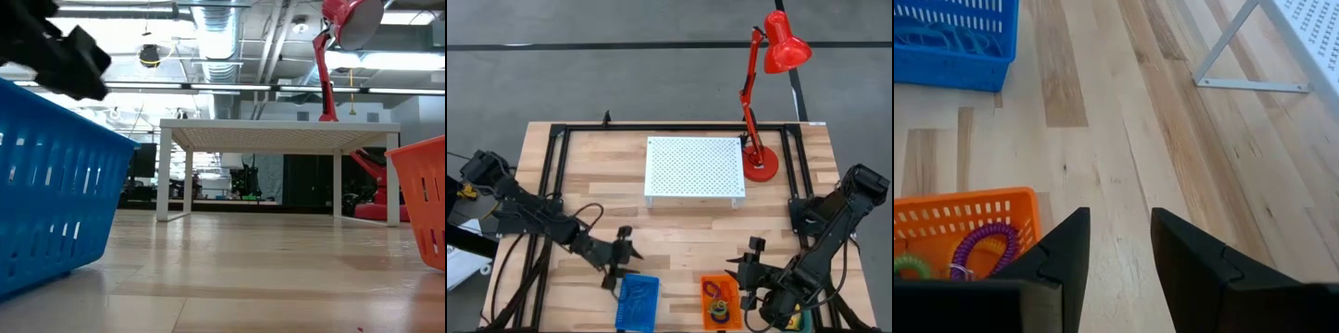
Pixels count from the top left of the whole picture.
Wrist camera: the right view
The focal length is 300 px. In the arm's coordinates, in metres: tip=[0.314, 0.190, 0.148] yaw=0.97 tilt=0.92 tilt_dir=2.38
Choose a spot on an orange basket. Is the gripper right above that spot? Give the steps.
Orange basket: at (908, 215)
Spot straight below the gripper: (1063, 290)
Offset right in the image ≈ -0.115 m
Offset up in the image ≈ 0.037 m
Image right, in the arm's axes = (cos(yaw), sin(yaw)) = (cos(0.97), sin(0.97)) = (0.565, 0.825)
Image up, in the arm's axes = (-sin(yaw), cos(yaw)) = (-0.825, 0.565)
Move = offset right · image right + offset up · image up = -0.115 · (0.565, 0.825) + 0.037 · (-0.825, 0.565) = (-0.095, -0.074) m
Goal = tip + move = (0.314, 0.190) + (-0.095, -0.074) = (0.219, 0.116) m
Length of the move = √((-0.095)² + (-0.074)²) = 0.120 m
Lined up (within 0.02 m)? 0.120 ≥ 0.02, so no
